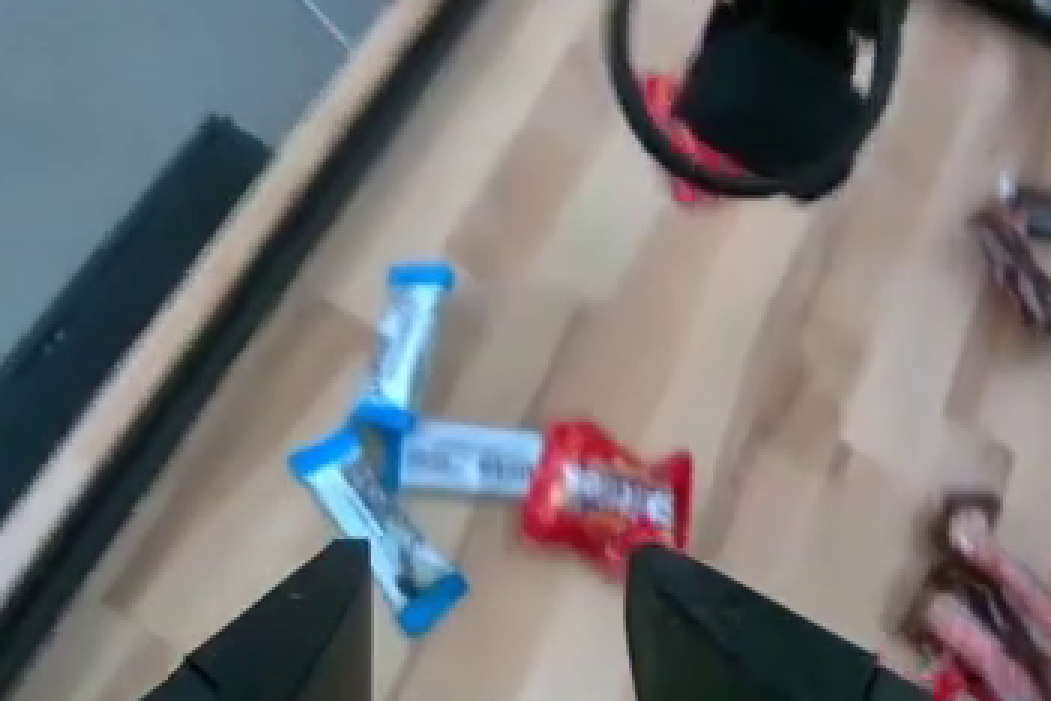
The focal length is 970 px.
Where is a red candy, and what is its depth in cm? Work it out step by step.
Location: (609, 504)
Edges: (535, 477), (687, 524)
Apparent size = sqrt((687 - 535)**2 + (524 - 477)**2) = 159 px
Physical size ~ 7.2 cm
Distance from the camera = focal length * physical size / apparent size = 970 * 7.2 / 159 = 43.9 cm
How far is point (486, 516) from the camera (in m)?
0.442
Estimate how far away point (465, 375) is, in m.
0.466
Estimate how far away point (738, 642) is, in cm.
8.0
